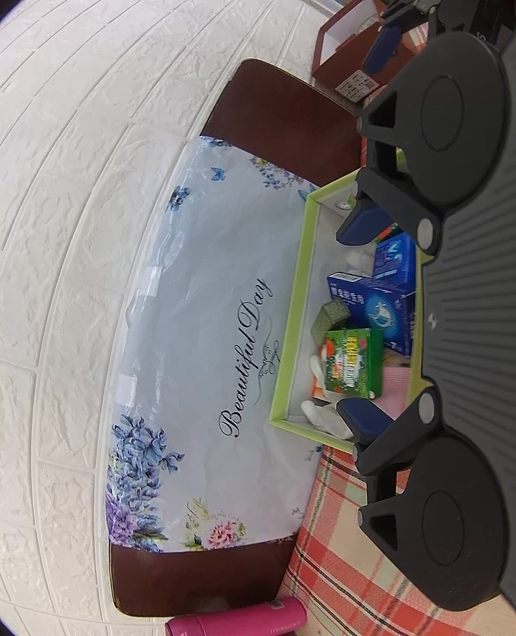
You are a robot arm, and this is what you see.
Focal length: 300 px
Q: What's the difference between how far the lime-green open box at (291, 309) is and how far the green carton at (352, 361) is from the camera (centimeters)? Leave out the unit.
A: 7.1
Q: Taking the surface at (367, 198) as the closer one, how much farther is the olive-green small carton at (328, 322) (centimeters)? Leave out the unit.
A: 18.8
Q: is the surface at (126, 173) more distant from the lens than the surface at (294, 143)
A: No
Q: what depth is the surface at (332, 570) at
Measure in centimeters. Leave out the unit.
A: 26.4
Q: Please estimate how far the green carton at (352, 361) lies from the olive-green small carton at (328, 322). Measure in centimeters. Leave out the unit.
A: 5.1
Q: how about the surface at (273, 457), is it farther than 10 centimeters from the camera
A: Yes
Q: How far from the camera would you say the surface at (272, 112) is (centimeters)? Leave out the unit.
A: 33.9
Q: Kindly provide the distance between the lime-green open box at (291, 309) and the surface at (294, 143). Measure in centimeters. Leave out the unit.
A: 23.7
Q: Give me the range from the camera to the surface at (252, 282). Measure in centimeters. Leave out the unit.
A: 31.6
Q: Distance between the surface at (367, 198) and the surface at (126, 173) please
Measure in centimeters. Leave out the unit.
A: 28.5
